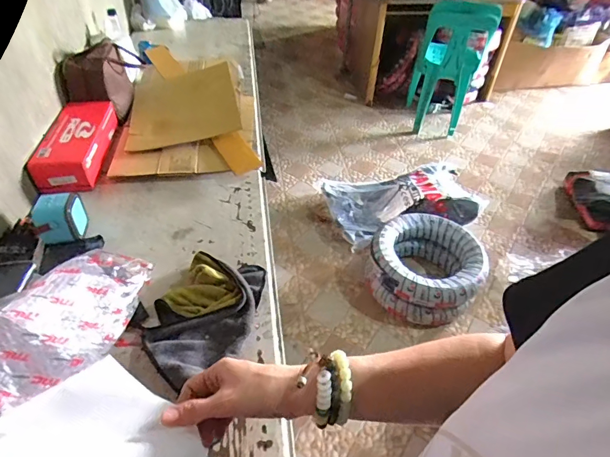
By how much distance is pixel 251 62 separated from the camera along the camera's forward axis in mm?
1620

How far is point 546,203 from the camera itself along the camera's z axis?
2454 millimetres

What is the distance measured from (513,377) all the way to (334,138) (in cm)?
263.4

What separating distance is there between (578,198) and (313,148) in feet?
5.180

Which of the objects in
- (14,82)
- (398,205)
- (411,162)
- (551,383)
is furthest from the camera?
(411,162)

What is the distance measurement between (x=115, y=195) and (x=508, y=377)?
0.970 metres

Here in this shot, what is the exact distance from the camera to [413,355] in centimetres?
38.2

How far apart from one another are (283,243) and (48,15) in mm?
1288

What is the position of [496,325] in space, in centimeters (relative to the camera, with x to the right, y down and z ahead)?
(82.5, 42.0, 172.6)

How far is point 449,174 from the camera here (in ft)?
7.577

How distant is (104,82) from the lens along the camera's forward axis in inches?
44.98

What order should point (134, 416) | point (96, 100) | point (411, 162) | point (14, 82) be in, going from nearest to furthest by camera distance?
point (134, 416)
point (14, 82)
point (96, 100)
point (411, 162)

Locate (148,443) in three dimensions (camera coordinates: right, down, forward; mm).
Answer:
(-135, 184, 343)

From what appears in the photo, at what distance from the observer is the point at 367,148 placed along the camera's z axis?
9.021 feet

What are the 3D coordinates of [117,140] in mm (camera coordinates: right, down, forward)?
(-545, -255, 1161)

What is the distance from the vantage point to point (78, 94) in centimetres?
114.8

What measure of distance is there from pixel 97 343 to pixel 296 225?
1543 mm

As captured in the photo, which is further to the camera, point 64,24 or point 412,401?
point 64,24

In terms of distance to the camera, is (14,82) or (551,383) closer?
(551,383)

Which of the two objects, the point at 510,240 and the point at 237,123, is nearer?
the point at 237,123

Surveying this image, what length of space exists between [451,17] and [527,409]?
8.597 ft

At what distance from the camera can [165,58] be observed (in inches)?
57.59

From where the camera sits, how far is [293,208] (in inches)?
88.20
